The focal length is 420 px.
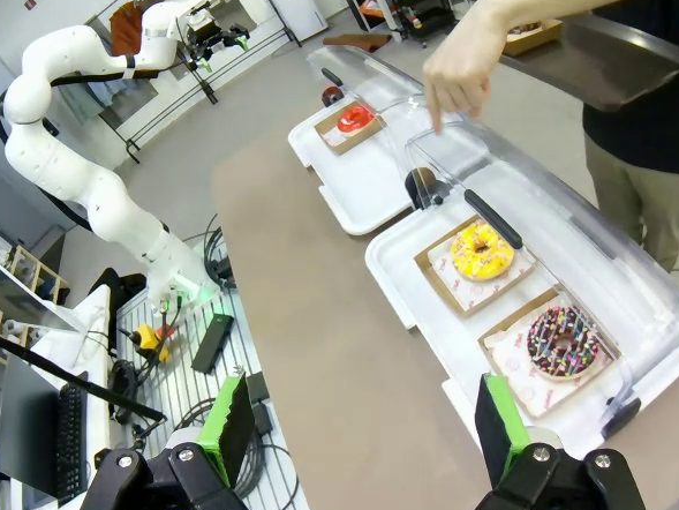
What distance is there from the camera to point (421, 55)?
2.754 metres

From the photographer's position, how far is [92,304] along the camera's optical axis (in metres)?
1.185

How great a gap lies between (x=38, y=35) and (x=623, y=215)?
4.610m

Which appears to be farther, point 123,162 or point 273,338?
point 123,162

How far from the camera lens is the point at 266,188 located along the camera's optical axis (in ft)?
3.179

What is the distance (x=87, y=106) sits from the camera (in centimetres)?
335.2

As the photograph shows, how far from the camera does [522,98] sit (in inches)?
80.55

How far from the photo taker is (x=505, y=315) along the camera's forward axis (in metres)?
0.535

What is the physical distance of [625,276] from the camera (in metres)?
0.341

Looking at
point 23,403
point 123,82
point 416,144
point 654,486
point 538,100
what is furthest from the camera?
point 123,82

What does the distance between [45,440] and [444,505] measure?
1.034 metres

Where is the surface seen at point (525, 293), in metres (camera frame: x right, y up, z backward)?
(0.256, -0.052, -0.538)

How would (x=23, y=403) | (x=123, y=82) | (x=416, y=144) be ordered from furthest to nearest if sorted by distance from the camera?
1. (x=123, y=82)
2. (x=23, y=403)
3. (x=416, y=144)

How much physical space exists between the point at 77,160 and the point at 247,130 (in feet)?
7.984

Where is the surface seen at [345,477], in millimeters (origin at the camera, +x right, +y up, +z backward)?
(7, -296, -506)

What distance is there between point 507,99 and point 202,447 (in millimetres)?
2395

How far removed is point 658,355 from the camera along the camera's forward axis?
0.944ft

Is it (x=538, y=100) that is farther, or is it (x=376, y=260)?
(x=538, y=100)

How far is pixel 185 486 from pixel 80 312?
138.5 cm

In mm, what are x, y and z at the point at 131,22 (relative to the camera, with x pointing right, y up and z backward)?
(-1908, 2151, -3106)

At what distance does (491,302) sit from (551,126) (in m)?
1.692

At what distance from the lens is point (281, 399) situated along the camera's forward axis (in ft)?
2.034
